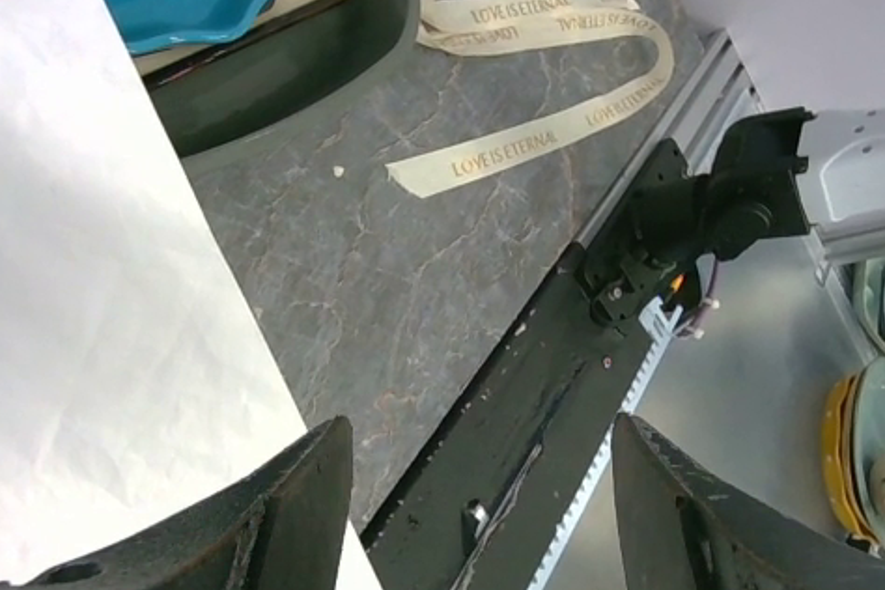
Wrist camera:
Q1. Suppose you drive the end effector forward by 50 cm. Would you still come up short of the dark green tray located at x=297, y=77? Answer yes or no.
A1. No

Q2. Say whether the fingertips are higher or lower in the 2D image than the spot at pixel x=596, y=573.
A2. The fingertips are higher in the 2D image.

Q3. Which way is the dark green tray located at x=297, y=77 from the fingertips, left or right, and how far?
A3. Around 10.1 cm left.

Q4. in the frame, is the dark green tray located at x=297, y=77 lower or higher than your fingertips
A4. In the frame, the dark green tray located at x=297, y=77 appears higher than the fingertips.

